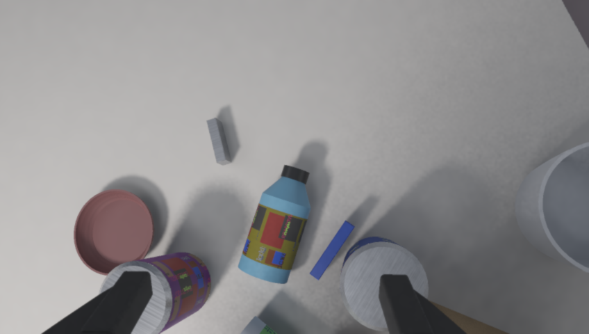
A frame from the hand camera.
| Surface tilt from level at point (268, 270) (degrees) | 19° |
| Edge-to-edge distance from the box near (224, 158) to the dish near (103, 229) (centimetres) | 9.8cm |
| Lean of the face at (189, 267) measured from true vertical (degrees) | 0° |
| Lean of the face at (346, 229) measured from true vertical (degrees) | 90° |
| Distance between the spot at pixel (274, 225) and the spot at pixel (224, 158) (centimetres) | 10.5cm |
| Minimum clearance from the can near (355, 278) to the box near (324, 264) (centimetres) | 0.9cm |
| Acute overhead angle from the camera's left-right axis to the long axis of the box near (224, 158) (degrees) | 75° |
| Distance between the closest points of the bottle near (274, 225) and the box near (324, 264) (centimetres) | 2.1cm |
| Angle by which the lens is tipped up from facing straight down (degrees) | 11° |
